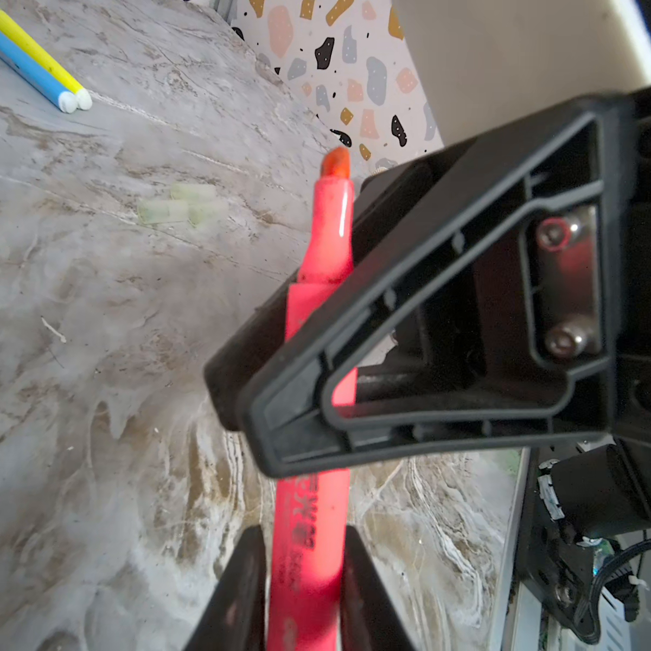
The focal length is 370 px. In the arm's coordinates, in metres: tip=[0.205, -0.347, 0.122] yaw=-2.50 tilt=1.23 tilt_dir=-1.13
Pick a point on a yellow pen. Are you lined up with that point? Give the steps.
Yellow pen: pixel (12, 30)
Going straight down, the gripper lands at: (186, 611)
Offset right in the image: about -0.220 m
Offset up in the image: about 0.355 m
Image right, in the arm's axes = (cos(yaw), sin(yaw)) = (cos(-2.50), sin(-2.50)) = (-0.801, -0.598)
Image up, in the arm's axes = (-sin(yaw), cos(yaw)) = (0.598, -0.801)
Move = offset right * image right + offset up * image up = -0.220 * (-0.801, -0.598) + 0.355 * (0.598, -0.801) = (0.389, -0.153) m
Target = tip + move = (0.205, -0.347) + (0.389, -0.153) = (0.594, -0.500) m
Length of the move = sqrt(0.389^2 + (-0.153)^2) = 0.418 m
Lined up (within 0.02 m)? 0.418 >= 0.02, so no
